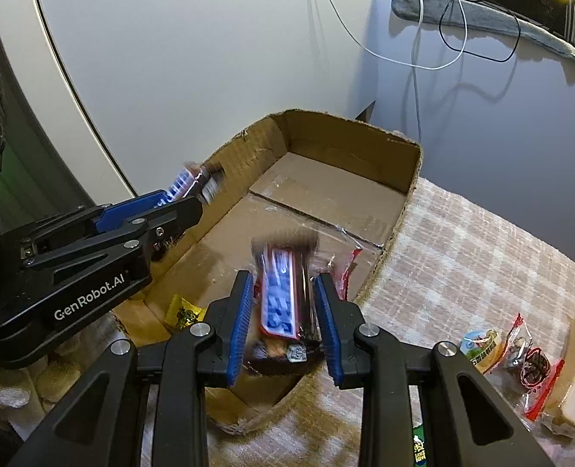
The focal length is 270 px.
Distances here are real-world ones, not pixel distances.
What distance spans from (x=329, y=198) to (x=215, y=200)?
0.371 feet

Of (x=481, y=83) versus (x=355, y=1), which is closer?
(x=355, y=1)

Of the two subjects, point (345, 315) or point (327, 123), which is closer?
point (345, 315)

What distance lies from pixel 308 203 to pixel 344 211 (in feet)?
0.12

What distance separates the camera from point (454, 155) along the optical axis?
0.58 m

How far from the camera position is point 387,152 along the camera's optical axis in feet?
0.77

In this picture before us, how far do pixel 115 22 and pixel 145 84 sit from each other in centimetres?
7.3

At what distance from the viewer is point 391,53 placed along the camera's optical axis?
1.629 ft

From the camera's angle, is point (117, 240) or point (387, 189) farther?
point (387, 189)

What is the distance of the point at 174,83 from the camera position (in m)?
0.22

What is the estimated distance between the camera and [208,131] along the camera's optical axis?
28.9 centimetres

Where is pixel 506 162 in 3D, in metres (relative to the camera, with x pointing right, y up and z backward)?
(0.553, 0.164, -0.479)

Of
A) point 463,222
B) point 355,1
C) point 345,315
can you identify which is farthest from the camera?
point 355,1

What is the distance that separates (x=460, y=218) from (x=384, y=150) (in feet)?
0.35

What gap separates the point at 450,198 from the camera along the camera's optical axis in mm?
244

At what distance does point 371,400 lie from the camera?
53mm

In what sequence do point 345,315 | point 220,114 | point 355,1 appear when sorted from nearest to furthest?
point 345,315 → point 220,114 → point 355,1

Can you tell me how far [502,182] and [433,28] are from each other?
422 millimetres

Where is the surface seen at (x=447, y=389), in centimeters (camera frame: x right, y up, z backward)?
(4.1, -4.1, -5.1)

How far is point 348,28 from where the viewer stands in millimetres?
394

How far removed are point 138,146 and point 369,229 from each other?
239 millimetres

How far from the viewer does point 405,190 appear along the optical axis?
24.8 cm

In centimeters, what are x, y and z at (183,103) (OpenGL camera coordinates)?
(-11.1, 13.8, -24.3)
